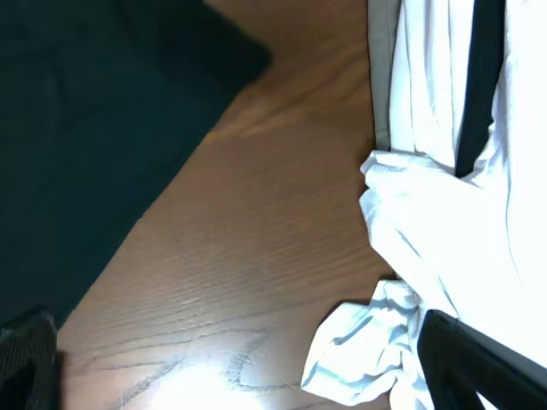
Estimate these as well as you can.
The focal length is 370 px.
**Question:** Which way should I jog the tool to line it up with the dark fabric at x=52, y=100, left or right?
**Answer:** left

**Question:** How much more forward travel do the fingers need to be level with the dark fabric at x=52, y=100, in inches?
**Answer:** 11.4

